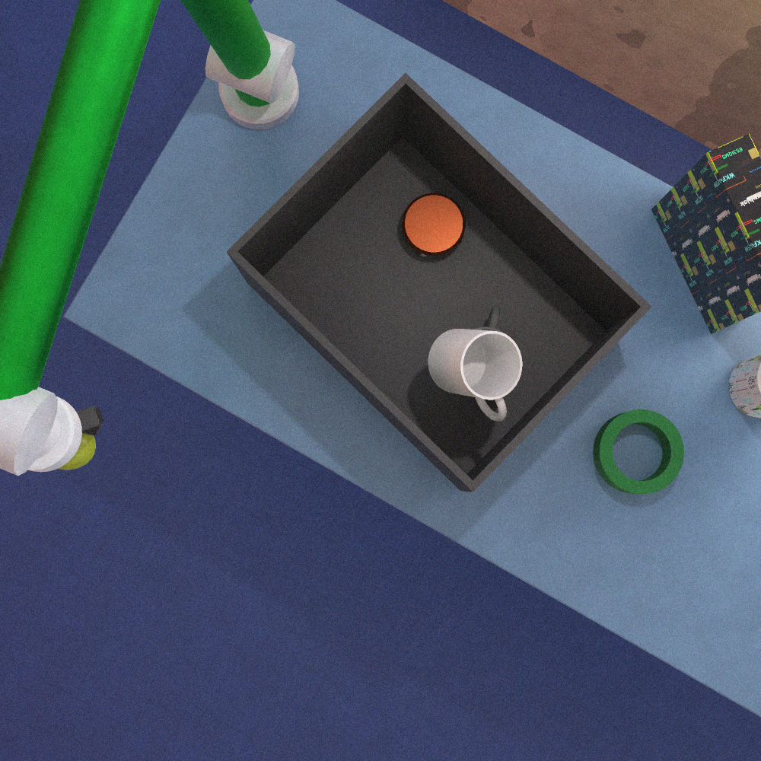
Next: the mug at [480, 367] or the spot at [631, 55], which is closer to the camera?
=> I'd say the mug at [480, 367].
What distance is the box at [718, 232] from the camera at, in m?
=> It's about 1.41 metres away.
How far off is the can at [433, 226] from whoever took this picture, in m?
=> I'd estimate 1.57 metres.
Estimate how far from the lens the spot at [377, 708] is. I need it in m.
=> Roughly 2.21 metres from the viewpoint.
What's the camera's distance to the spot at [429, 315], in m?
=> Looks like 1.60 metres.
